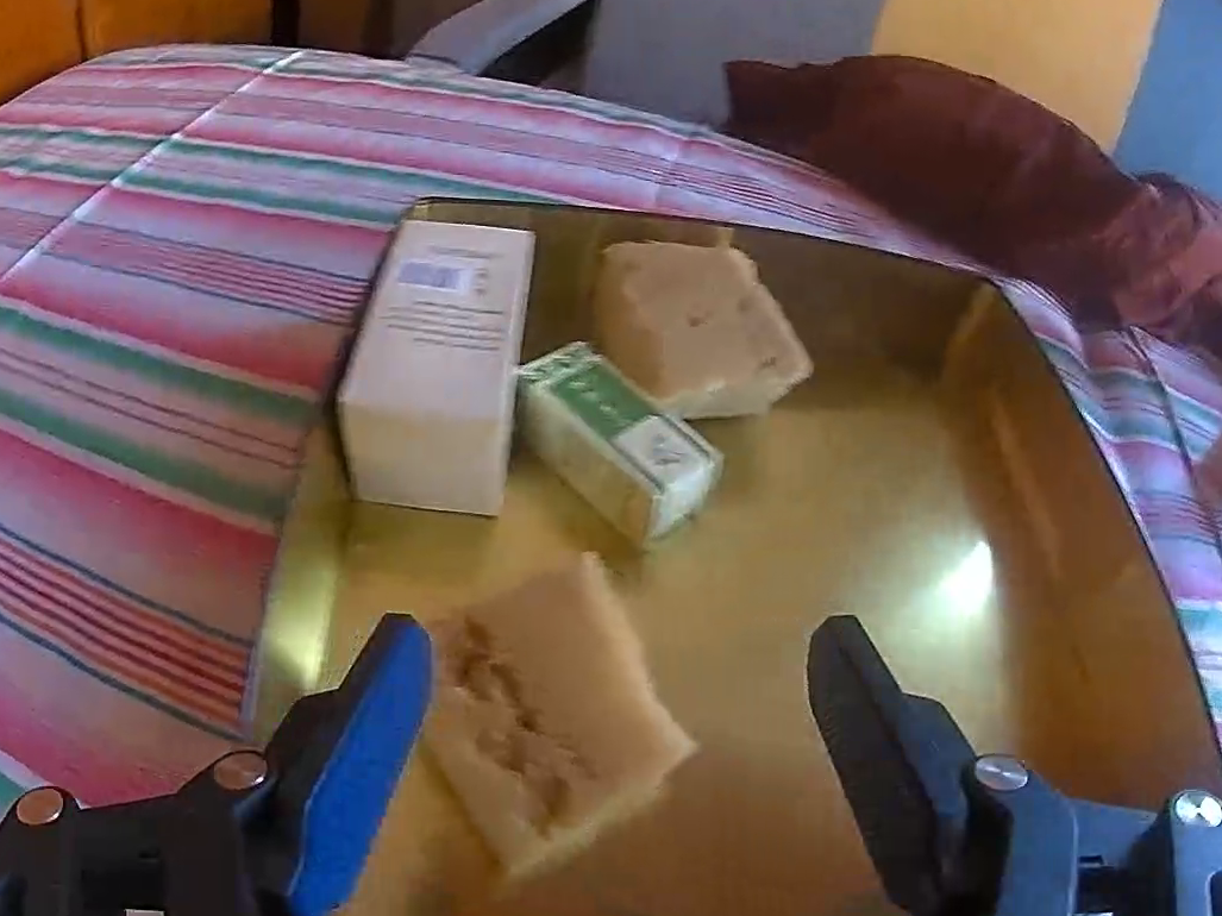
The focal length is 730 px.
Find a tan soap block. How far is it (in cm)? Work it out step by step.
Pixel: (690, 321)
Edge pixels: (597, 333), (791, 326)
Apparent size = sqrt((791 - 597)^2 + (333 - 326)^2) = 194 px
Actual size: about 7.4 cm
Distance from the camera = focal length * actual size / apparent size = 730 * 7.4 / 194 = 27.8 cm
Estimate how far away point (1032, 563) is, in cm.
26.4
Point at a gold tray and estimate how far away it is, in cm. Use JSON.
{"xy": [934, 493], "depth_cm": 28.5}
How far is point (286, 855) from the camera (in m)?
0.063
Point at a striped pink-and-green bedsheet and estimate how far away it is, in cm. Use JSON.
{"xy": [10, 428], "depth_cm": 22.6}
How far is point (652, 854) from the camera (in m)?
0.177
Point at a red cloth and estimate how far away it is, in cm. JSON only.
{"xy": [947, 149], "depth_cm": 41.5}
